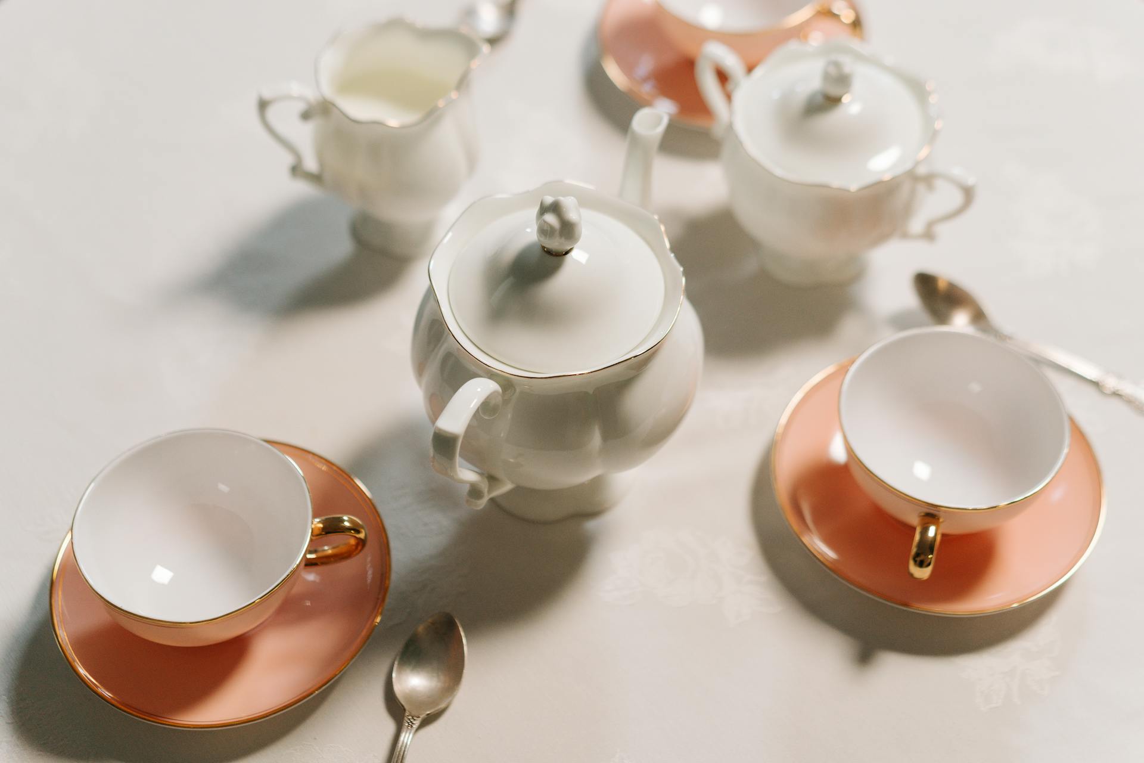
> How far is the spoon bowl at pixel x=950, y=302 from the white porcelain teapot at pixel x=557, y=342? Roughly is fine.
~24 cm
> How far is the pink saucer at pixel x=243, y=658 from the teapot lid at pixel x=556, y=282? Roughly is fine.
~20 cm
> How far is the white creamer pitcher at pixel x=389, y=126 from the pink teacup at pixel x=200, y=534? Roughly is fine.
~20 cm
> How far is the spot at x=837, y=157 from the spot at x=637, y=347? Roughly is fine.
~18 cm
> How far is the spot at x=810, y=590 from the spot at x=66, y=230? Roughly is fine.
~40 cm
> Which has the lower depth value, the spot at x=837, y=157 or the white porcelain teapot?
The white porcelain teapot
